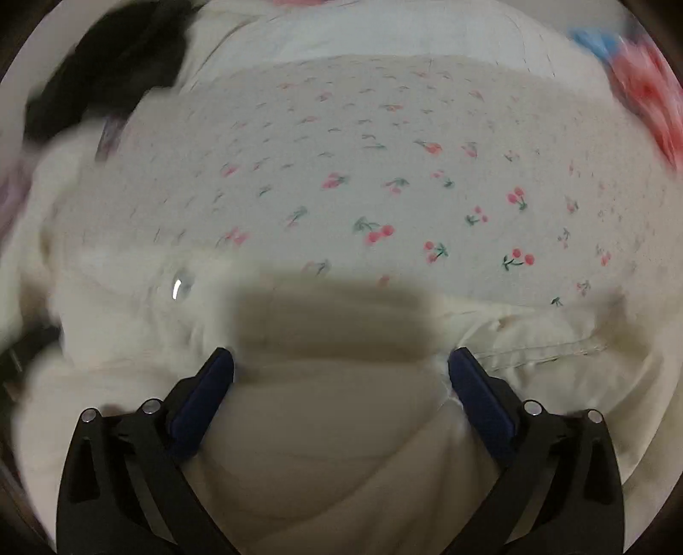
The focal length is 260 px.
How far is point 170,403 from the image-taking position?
0.220ft

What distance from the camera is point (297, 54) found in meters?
0.241

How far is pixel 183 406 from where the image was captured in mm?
68

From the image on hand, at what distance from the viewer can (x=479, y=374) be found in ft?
0.274

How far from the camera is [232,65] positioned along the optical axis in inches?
10.28

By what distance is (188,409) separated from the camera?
69 millimetres

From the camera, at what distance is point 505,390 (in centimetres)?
7.2

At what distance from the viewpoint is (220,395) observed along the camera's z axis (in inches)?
3.61
